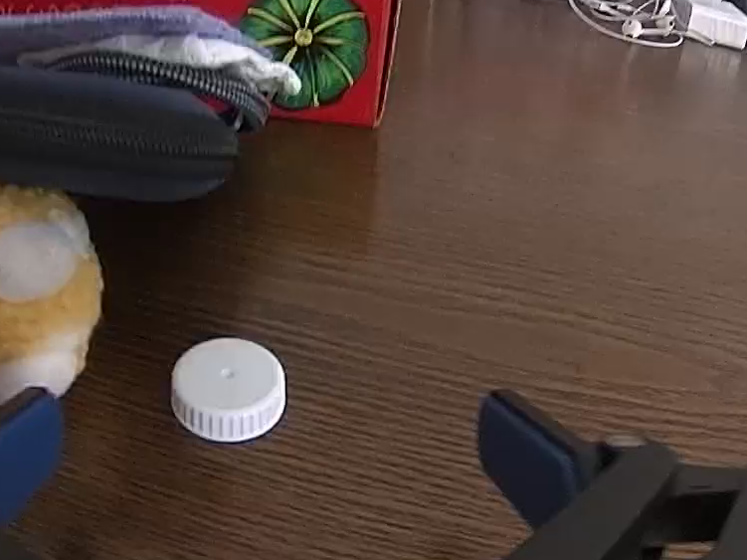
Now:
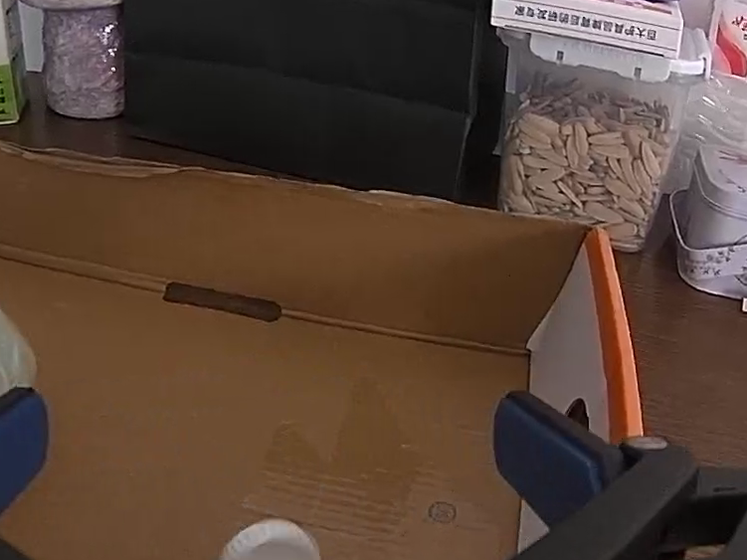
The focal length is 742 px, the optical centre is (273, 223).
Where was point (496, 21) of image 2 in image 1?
out of view
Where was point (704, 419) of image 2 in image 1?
[478, 20]
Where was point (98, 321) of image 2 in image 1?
out of view
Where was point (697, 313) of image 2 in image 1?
out of view
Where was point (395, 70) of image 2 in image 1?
out of view
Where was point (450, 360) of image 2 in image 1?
out of view
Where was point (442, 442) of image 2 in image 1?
hidden
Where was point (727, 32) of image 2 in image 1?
out of view
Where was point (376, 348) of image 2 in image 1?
out of view
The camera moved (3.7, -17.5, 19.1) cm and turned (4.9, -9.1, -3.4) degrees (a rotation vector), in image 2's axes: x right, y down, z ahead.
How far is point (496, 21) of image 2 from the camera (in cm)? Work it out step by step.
In image 1: out of view, so can't triangulate
Estimated depth ≈ 34.2 cm
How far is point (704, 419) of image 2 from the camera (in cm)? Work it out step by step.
In image 1: (478, 20)
Lens distortion: too large to triangulate
Estimated depth ≈ 27.6 cm
